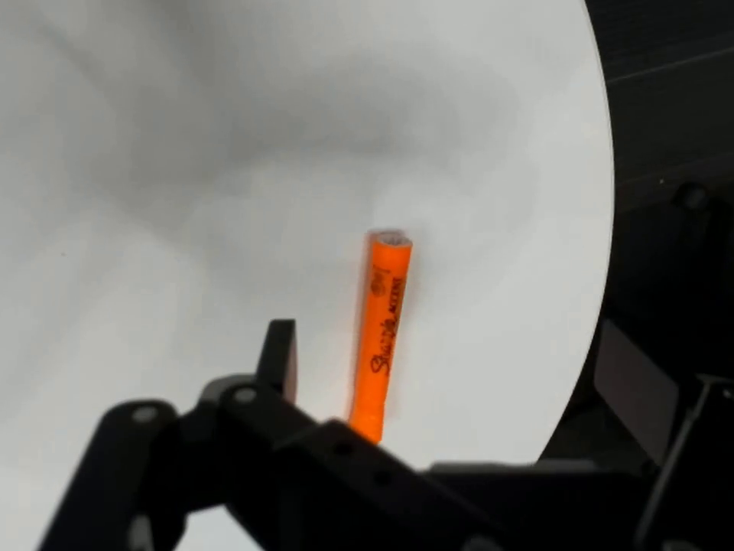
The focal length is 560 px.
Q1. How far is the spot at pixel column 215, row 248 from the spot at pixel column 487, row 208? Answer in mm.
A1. about 128mm

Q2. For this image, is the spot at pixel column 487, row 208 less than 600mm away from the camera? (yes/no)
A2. yes

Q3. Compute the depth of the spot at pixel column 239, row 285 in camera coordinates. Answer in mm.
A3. about 255mm

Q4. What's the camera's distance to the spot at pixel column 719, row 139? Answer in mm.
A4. about 1255mm

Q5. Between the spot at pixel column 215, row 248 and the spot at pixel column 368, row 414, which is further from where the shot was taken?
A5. the spot at pixel column 368, row 414

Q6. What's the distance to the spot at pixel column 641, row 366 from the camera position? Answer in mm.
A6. about 140mm

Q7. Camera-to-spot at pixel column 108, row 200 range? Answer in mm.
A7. about 225mm

